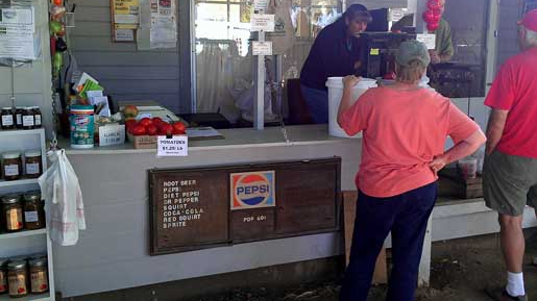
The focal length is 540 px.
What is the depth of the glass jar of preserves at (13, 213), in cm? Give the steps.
Endpoints: (9, 194), (14, 231)
Actual size ≈ 19.2 cm
Apparent size = √((14 - 9)² + (231 - 194)²) = 37 px
Depth = focal length × actual size / apparent size = 540 × 19.2 / 37 = 280.2 cm
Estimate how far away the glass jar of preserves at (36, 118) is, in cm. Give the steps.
Endpoints: (35, 106), (38, 128)
Actual size ≈ 11.3 cm
Apparent size = √((38 - 35)² + (128 - 106)²) = 22 px
Depth = focal length × actual size / apparent size = 540 × 11.3 / 22 = 277.4 cm
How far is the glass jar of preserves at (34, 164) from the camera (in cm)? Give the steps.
Endpoints: (32, 150), (32, 177)
Actual size ≈ 14.4 cm
Apparent size = 177 - 150 = 27 px
Depth = focal length × actual size / apparent size = 540 × 14.4 / 27 = 288.0 cm
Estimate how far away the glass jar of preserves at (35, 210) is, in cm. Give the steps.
Endpoints: (32, 191), (35, 229)
Actual size ≈ 19.9 cm
Apparent size = √((35 - 32)² + (229 - 191)²) = 38 px
Depth = focal length × actual size / apparent size = 540 × 19.9 / 38 = 282.8 cm
